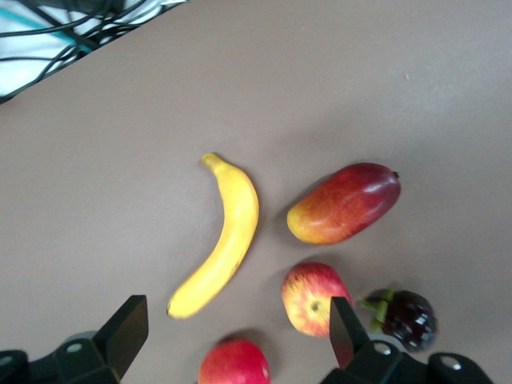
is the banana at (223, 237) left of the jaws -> Yes.
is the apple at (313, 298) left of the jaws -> No.
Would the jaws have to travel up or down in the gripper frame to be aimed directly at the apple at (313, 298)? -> Down.
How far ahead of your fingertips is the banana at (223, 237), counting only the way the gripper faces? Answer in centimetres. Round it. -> 17 centimetres.
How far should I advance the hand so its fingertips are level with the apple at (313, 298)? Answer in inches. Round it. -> 5 inches.
